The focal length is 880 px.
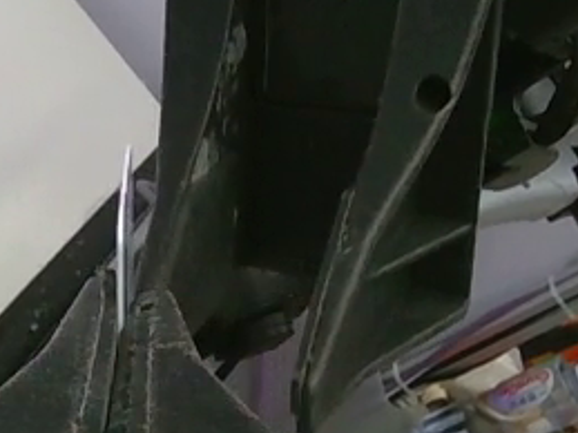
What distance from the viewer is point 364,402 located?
0.81 meters

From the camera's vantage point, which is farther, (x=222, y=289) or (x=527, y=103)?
(x=527, y=103)

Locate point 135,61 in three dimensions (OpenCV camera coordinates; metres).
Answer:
(-0.145, -0.146, 0.810)

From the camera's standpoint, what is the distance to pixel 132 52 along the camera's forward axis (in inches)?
31.79

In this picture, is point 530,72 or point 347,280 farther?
point 530,72

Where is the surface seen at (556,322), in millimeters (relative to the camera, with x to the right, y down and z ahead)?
(238, 95, 820)

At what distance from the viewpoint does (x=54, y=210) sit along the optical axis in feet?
1.91

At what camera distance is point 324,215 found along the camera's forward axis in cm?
24.6

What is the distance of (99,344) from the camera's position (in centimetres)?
11.0

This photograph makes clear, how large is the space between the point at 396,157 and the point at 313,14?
0.05 meters

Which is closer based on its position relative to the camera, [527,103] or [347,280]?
[347,280]

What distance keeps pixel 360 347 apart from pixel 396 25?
75mm

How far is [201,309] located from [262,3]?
0.272 ft

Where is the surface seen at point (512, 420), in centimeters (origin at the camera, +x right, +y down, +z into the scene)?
(19.2, 17.8, 79.5)

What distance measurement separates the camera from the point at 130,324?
120 mm

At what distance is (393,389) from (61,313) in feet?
1.35

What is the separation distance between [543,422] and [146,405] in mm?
753

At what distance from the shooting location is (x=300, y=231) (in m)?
0.25

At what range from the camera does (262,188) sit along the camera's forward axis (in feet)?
0.82

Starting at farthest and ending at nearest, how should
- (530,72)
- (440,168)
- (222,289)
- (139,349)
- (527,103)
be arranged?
(527,103) → (530,72) → (222,289) → (440,168) → (139,349)

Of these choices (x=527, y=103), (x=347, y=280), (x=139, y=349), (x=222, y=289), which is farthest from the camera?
(x=527, y=103)

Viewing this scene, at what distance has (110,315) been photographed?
0.405ft

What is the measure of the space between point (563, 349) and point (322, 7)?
707 mm
